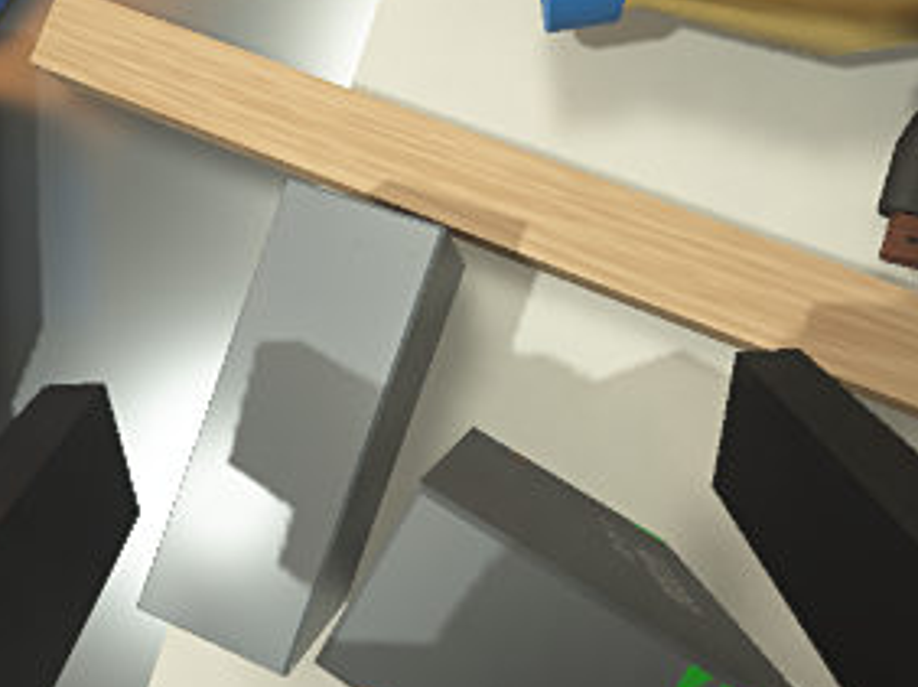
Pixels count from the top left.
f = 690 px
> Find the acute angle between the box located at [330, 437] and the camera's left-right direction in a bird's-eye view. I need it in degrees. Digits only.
70
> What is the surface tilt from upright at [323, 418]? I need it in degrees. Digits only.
90
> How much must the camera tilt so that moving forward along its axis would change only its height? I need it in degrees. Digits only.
6
